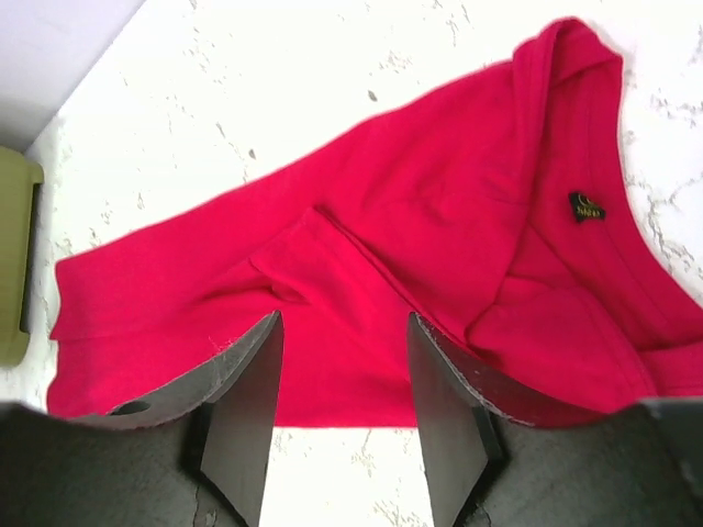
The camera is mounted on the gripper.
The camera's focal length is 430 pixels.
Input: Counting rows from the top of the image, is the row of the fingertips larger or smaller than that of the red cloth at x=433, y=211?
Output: Larger
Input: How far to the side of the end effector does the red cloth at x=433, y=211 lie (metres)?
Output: 0.054 m to the right
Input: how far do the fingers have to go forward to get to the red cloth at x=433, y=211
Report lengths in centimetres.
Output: Around 11.3 cm
